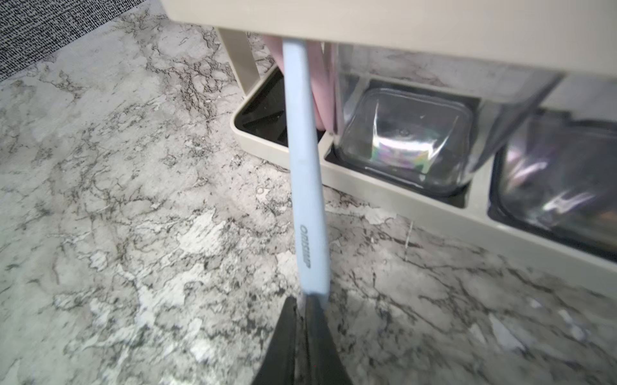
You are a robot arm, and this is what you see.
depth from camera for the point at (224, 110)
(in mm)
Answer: approximately 192 mm
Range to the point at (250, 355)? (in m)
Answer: approximately 0.097 m
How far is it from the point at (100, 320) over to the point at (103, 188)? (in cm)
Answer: approximately 9.4 cm
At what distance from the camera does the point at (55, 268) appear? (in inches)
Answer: approximately 5.5 in
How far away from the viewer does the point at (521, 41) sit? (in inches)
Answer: approximately 1.8 in
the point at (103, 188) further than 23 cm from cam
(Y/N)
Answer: N
